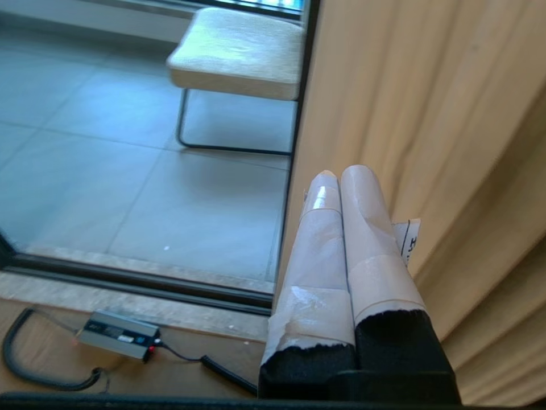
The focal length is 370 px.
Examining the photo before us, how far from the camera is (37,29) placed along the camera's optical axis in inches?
93.39

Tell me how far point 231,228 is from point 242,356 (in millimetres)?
540

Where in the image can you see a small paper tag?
(408, 238)

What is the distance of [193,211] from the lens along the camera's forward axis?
5.265ft

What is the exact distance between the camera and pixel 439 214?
14.35 inches

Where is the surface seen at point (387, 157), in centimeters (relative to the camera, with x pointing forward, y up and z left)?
(39.1, 5.2, -12.7)

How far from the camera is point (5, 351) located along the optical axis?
1168 millimetres

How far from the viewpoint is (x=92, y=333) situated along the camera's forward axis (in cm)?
117.7

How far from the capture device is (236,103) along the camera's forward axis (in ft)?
6.735

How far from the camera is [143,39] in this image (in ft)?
7.604

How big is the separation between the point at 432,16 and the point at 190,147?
5.402 ft

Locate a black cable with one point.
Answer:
(9, 357)

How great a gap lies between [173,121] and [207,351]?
1.218 m

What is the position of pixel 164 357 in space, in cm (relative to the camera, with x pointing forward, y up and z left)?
(118.9, -48.7, 34.2)

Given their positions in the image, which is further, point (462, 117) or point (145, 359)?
point (145, 359)

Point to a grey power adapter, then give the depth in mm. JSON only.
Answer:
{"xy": [118, 334], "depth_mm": 1179}

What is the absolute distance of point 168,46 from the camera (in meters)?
2.324

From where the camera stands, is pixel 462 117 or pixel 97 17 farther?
pixel 97 17

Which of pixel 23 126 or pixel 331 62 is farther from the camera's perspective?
pixel 23 126

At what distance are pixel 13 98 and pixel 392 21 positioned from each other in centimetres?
222.3
